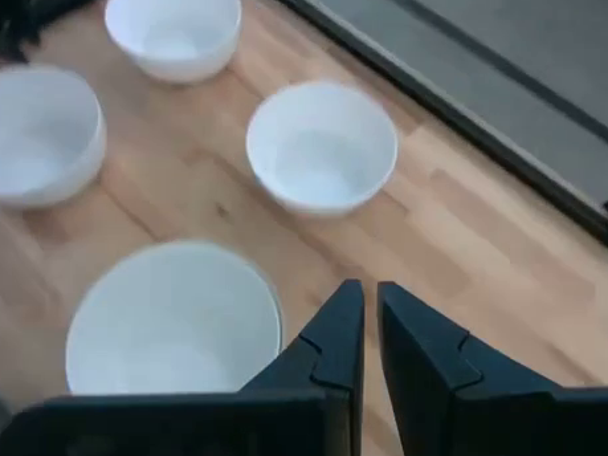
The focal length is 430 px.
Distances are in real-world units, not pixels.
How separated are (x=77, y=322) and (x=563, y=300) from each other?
0.47 meters

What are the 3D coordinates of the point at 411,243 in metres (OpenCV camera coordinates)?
(0.120, 0.017, 0.472)

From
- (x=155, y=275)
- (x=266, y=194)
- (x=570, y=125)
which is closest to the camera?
(x=155, y=275)

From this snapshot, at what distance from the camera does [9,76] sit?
49.1cm

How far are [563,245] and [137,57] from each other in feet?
1.77

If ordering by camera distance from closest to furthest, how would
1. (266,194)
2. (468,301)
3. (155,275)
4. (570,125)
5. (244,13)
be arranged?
(155,275) < (468,301) < (266,194) < (244,13) < (570,125)

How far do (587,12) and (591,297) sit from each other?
74.71 inches

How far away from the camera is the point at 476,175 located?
50.9 cm

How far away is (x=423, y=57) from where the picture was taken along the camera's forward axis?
163.7 centimetres

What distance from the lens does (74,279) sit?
45.1cm

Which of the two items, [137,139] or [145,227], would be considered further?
[137,139]

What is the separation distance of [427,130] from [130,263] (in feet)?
1.23

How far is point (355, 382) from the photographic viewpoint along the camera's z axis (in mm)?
65

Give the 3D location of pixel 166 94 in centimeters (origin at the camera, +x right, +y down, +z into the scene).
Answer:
(-17.1, -16.6, 55.1)

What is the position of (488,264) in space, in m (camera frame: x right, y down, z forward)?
(0.204, 0.040, 0.462)

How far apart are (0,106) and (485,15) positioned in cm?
182.5

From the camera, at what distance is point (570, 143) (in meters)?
1.49

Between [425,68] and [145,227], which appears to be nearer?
[145,227]

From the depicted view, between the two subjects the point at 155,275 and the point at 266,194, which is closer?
the point at 155,275

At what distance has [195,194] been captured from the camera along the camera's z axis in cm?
49.4

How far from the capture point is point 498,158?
515mm

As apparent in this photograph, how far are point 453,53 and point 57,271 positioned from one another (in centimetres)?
163.0

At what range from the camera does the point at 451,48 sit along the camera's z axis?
1659 mm
